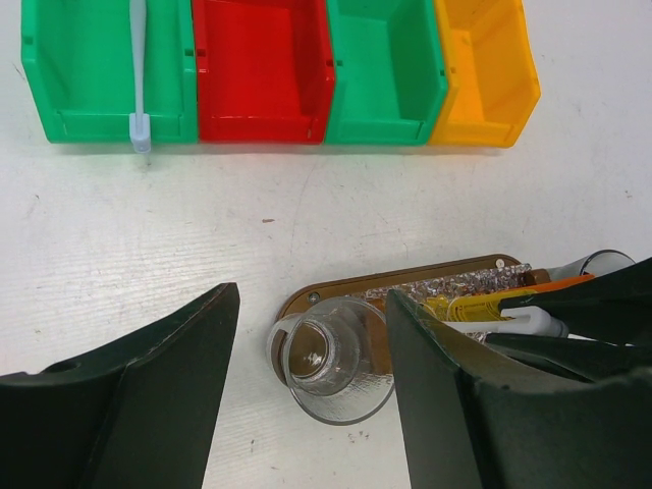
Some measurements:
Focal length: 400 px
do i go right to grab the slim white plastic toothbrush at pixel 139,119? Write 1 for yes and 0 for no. 0
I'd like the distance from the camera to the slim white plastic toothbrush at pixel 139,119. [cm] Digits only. 32.6
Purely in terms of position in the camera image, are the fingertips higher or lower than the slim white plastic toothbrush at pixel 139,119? lower
